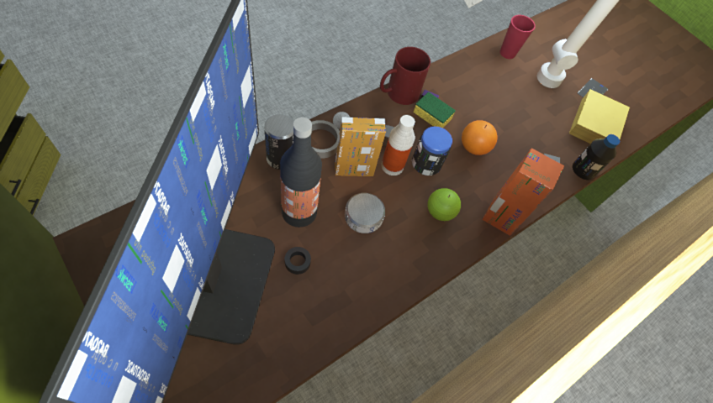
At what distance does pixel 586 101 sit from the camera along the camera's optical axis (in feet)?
4.104

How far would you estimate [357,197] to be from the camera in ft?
3.393

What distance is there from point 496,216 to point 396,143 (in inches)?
10.69

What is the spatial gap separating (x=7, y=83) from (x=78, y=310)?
1.095 meters

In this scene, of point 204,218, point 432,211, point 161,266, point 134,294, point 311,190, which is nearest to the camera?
point 134,294

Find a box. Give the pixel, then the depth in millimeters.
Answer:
[599, 117], 1227 millimeters

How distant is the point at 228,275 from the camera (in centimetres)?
94.2

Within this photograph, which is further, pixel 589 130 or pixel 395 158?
pixel 589 130

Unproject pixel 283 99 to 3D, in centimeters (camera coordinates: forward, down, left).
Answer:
(230.2, -48.8, 34.7)

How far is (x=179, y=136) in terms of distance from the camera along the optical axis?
21.79 inches

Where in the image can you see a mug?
(406, 81)

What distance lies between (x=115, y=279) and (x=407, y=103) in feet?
2.943

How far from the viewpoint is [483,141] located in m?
1.114

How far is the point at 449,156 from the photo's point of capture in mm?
1162

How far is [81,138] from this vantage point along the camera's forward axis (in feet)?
6.768

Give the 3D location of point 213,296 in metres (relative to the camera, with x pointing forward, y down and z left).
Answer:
(0.918, 0.182, 0.272)

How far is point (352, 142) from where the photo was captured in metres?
0.987

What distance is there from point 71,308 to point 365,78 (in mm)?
1897

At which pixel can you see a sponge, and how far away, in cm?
(434, 111), 118.1 cm

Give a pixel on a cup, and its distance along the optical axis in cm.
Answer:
[516,35], 127.7 cm

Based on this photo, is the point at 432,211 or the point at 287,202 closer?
the point at 287,202
